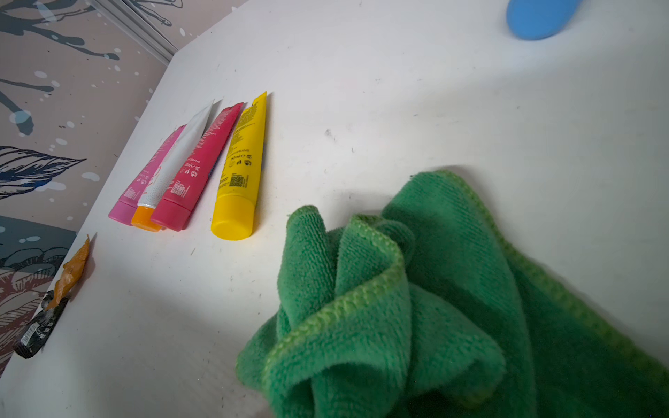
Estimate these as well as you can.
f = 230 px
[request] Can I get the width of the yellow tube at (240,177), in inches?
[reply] 1.0in
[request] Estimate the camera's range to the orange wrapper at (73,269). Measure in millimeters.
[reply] 322mm
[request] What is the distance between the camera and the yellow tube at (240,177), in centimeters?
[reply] 16.2cm
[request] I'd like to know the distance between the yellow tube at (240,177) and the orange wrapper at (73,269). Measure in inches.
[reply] 13.8in
